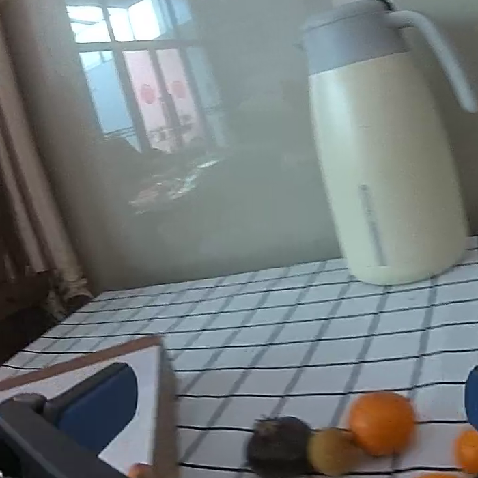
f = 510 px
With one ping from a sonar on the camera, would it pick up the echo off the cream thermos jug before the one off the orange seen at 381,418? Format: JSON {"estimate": "no"}
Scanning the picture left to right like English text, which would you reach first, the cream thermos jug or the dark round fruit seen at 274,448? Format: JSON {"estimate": "the dark round fruit"}
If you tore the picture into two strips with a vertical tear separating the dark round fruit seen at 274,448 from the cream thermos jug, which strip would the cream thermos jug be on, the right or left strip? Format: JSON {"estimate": "right"}
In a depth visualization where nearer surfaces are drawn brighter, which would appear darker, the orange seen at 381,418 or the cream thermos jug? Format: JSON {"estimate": "the cream thermos jug"}
